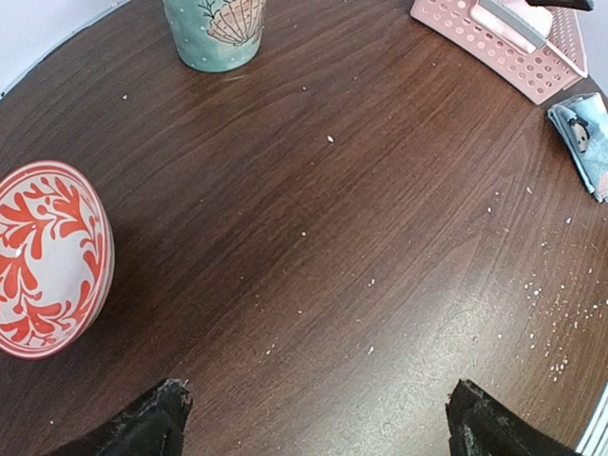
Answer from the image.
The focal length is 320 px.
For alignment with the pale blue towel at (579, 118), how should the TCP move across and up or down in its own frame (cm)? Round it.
right: 31 cm and up: 10 cm
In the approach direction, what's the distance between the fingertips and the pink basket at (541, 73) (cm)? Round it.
25 cm
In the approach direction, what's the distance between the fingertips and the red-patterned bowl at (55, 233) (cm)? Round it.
9 cm
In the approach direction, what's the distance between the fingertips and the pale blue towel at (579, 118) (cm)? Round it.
24 cm
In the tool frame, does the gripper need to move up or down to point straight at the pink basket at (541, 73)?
up
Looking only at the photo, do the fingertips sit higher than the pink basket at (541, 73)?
no
